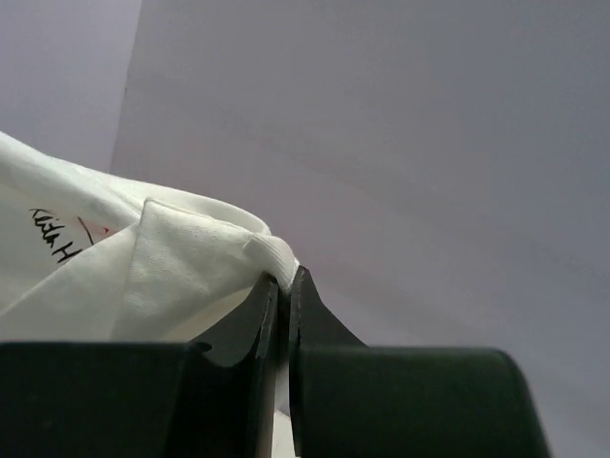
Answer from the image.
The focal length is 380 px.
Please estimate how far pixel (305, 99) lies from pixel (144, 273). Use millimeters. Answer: Around 623 mm
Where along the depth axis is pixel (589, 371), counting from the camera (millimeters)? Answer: Around 576 mm
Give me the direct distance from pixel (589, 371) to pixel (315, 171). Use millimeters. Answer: Around 553 mm
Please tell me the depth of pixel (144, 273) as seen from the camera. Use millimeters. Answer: Around 153 mm
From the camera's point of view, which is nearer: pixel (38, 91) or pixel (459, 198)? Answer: Pixel (459, 198)
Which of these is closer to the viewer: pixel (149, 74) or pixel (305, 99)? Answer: Pixel (305, 99)
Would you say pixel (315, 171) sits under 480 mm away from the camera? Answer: No
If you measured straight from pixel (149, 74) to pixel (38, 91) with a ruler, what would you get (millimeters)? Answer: Around 227 mm
